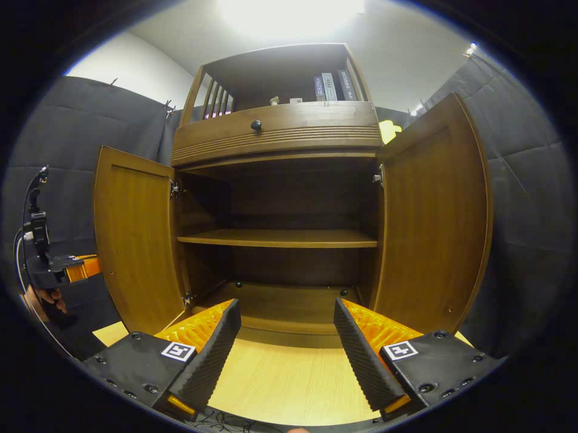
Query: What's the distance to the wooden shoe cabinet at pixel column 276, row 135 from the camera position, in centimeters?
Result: Close to 39.8 centimeters.
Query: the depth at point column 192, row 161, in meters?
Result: Maybe 0.432 meters.
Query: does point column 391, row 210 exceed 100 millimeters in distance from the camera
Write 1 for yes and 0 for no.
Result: 1
